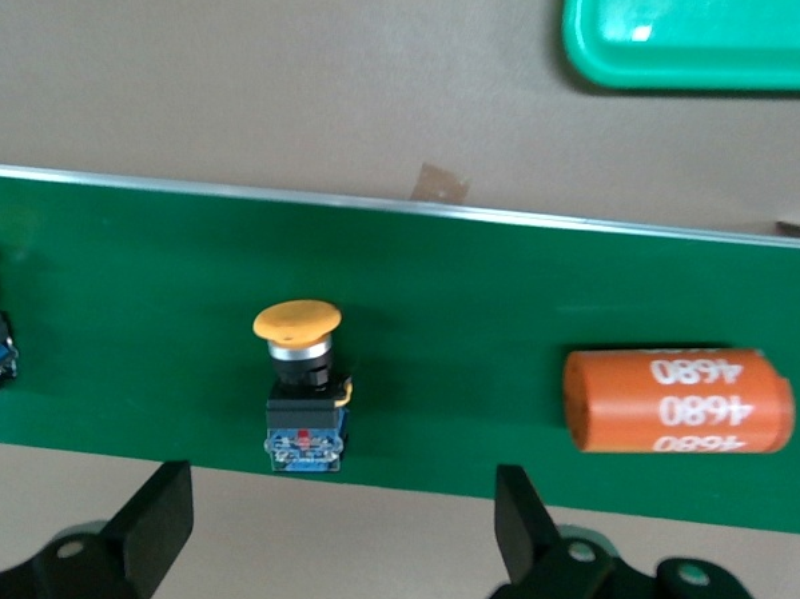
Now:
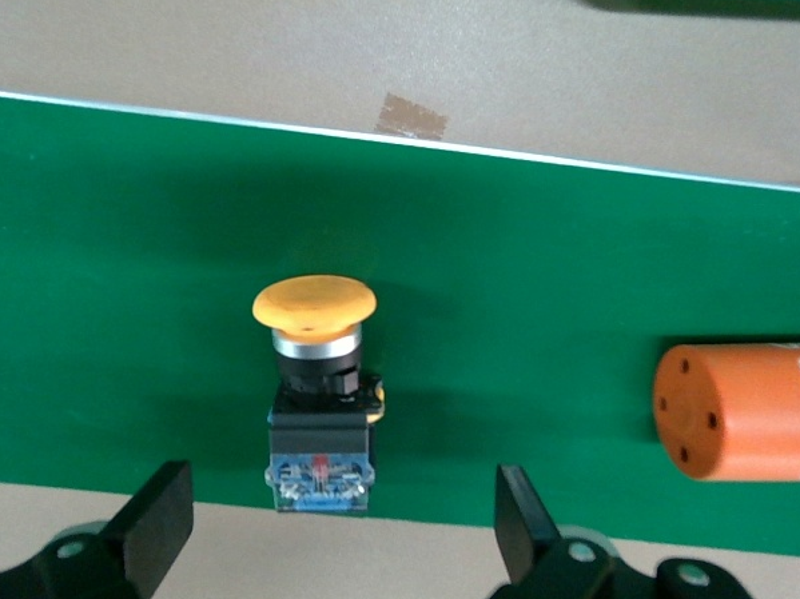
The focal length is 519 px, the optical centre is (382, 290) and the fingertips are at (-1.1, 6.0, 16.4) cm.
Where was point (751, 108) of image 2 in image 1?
[717, 167]
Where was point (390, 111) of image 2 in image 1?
[426, 176]
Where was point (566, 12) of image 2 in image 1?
[562, 98]
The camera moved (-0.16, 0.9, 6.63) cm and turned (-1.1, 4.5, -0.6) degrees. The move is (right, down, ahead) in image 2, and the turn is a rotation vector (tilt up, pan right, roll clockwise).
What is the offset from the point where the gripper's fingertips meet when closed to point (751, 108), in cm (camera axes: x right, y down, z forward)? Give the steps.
Match in image 1: (717, 167)
Lens distortion: small
Without the rotation = (717, 167) rotated by (1.1, -4.5, 0.6) degrees = (665, 165)
Disparity in x = 665 − 751 = -86 px
Pixels from centre = 665 − 382 = 283 px
Depth = (focal length × move right − pixels from centre × move ahead) ÷ disparity = (519 × (-0.16) − 283 × 6.63) ÷ (-86) = (-83.04 − 1876.29) ÷ (-86) = -1959.33 ÷ (-86) = 22.8 cm
Right of the camera ≈ 16.4 cm
Down from the camera ≈ -8.1 cm
Offset = (right, down, depth) − fingertips = (16.4, -8.1, 22.8) − (-1.1, 6.0, 16.4) = (17.5, -14.1, 6.4) cm
Between the fingers? no
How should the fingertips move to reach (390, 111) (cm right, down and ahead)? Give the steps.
Match in image 1: (426, 176)
Lens distortion: small
Without the rotation = (426, 176) rotated by (1.1, -4.5, 0.6) degrees = (386, 166)
Disparity in y = 166 − 111 = 55 px
Pixels from centre = 166 − 290 = -124 px
Depth = (focal length × move down − pixels from centre × move ahead) ÷ disparity = (519 × 0.9 − (-124) × 6.63) ÷ 55 = (467.1 − (-822.12)) ÷ 55 = 1289.22 ÷ 55 = 23.4 cm
Right of the camera = (x − centre x) × depth ÷ focal length = (390 − 382) × 23.4 ÷ 519 = 0.4 cm
Down from the camera = (y − centre y) × depth ÷ focal length = (111 − 290) × 23.4 ÷ 519 = -8.1 cm
Offset = (right, down, depth) − fingertips = (0.4, -8.1, 23.4) − (-1.1, 6.0, 16.4) = (1.5, -14.1, 7.0) cm
Between the fingers? no
